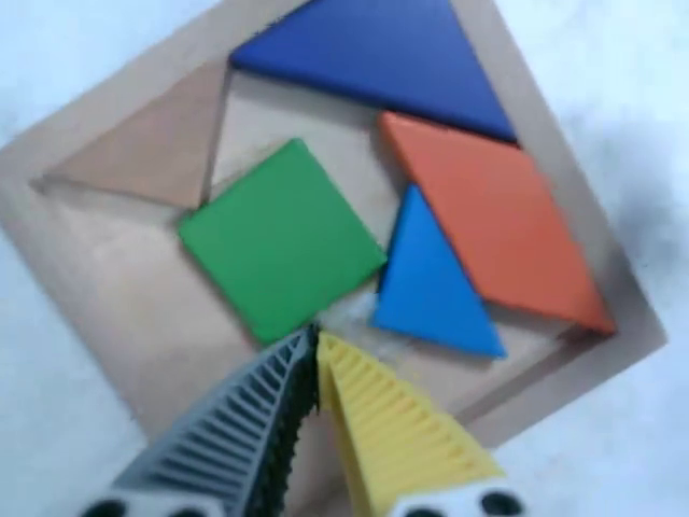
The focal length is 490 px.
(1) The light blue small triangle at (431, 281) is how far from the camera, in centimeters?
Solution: Approximately 11.5 cm
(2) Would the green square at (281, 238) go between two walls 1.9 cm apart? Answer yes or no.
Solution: No
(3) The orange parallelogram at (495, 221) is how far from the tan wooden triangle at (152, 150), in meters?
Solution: Approximately 0.082 m
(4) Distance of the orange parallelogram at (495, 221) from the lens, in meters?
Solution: Approximately 0.114 m
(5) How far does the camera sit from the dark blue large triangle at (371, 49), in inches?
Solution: Approximately 4.3 in
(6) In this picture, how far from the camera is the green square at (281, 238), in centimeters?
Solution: Approximately 11.4 cm
